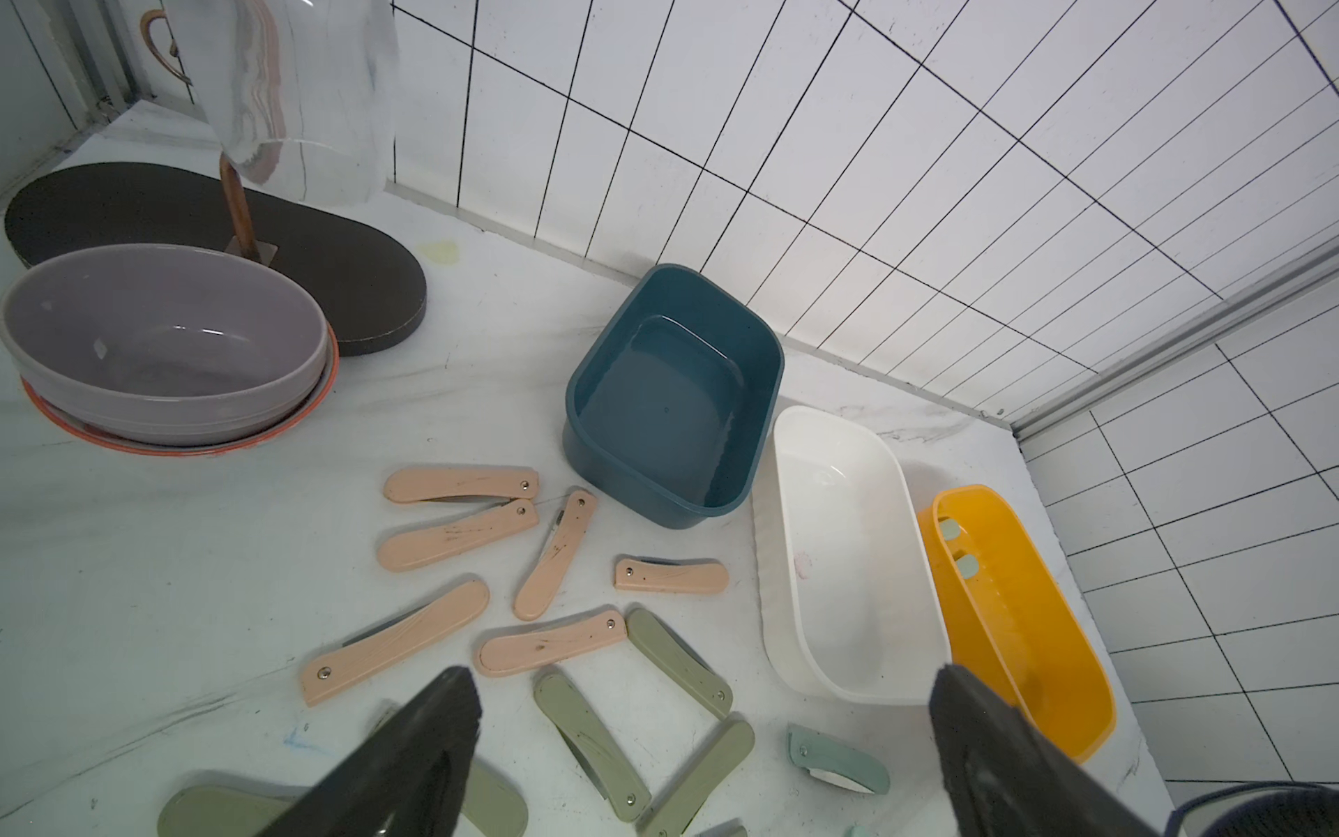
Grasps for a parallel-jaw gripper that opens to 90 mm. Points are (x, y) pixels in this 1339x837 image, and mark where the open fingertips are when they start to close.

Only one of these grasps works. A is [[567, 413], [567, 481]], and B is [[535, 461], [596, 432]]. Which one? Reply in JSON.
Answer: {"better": "B", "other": "finger_hits_object"}

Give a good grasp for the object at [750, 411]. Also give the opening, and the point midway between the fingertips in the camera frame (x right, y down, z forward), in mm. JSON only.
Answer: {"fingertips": [[596, 315], [640, 340]], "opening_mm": 47, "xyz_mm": [-70, -82, 441]}

